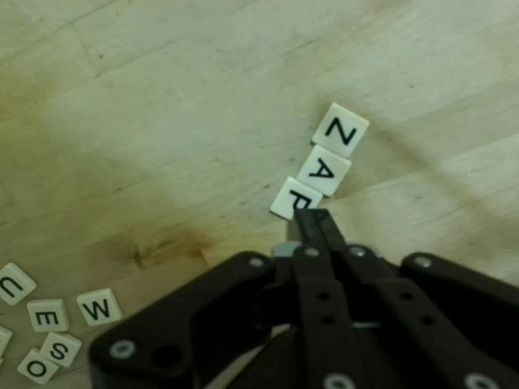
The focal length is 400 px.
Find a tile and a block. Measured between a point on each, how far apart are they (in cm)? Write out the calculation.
Tile: at (298, 196), depth ≈ 18.5 cm
Block: at (341, 130), depth ≈ 17.4 cm
Gap in the image plane ≈ 3.4 cm
Depth gap = 18.5 − 17.4 = 1.1 cm
Total distance = √(gap in the image plane² + depth gap²) = √(3.4² + 1.1²) = 3.6 cm
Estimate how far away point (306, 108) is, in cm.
17.3
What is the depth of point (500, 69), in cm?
16.3
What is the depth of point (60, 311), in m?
0.211
